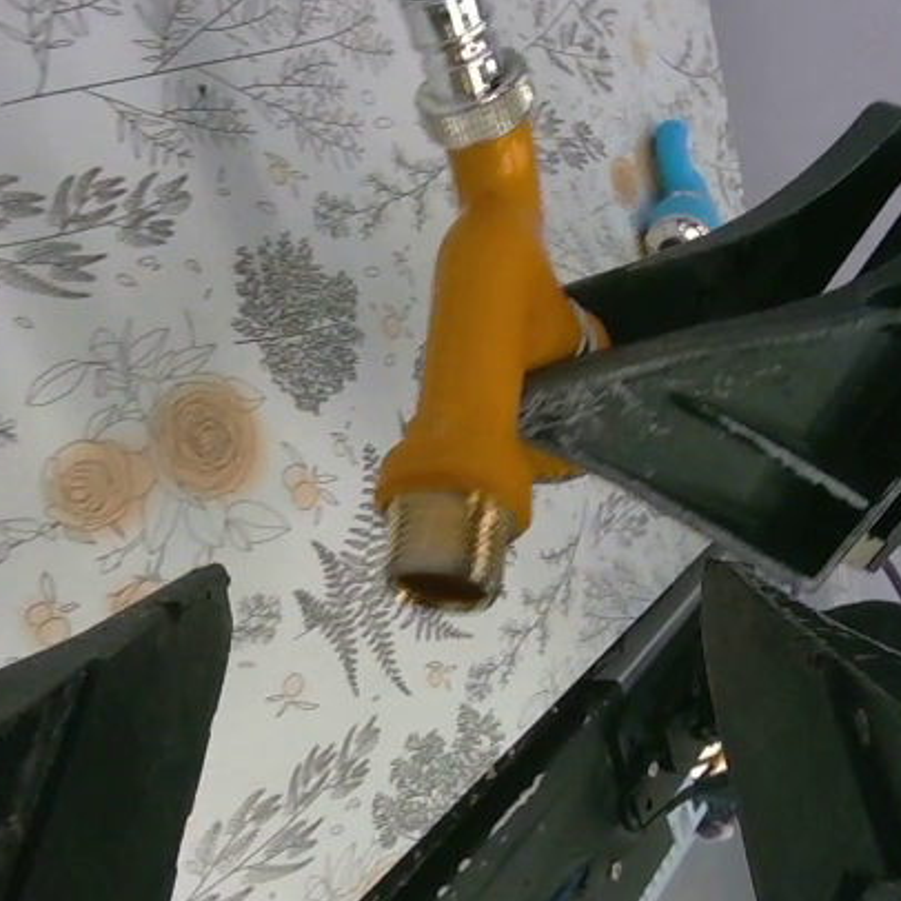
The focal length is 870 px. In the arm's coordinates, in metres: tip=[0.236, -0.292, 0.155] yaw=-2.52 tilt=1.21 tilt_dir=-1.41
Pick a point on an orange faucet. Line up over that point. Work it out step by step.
Orange faucet: at (458, 476)
Where the gripper would land: (68, 593)
Error right in the picture ≈ -0.012 m (measured parallel to the ground, though from here the point appears right of the landing spot)
Error up in the picture ≈ 0.018 m
Picture right, in the arm's axes = (cos(yaw), sin(yaw)) = (cos(-2.52), sin(-2.52)) = (-0.813, -0.582)
Picture up, in the arm's axes = (-sin(yaw), cos(yaw)) = (0.582, -0.813)
Move = error right × picture right + error up × picture up = -0.012 × (-0.813, -0.582) + 0.018 × (0.582, -0.813) = (0.020, -0.008) m
New position = tip + move = (0.236, -0.292) + (0.020, -0.008) = (0.256, -0.300) m
Distance to move = √(0.020² + (-0.008)²) = 0.022 m
Already lined up (within 0.02 m)? 0.022 ≥ 0.02, so no
